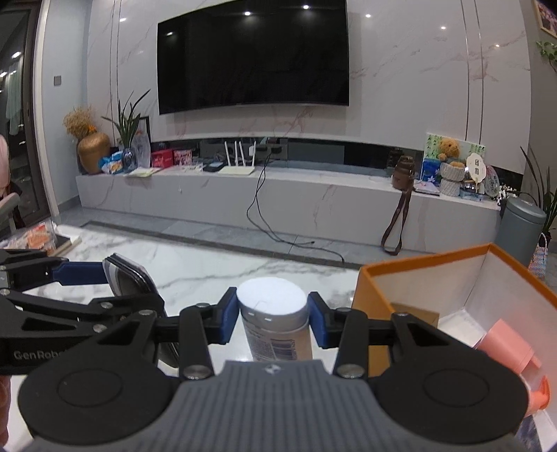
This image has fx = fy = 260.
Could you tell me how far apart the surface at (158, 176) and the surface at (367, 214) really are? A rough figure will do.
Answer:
About 4 feet.
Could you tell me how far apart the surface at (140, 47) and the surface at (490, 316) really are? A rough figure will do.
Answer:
About 7 feet.
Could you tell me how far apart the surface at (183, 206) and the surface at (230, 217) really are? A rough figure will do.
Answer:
About 1 foot.
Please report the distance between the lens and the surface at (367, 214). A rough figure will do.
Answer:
About 4 feet.
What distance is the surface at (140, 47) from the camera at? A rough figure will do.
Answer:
About 5 feet.
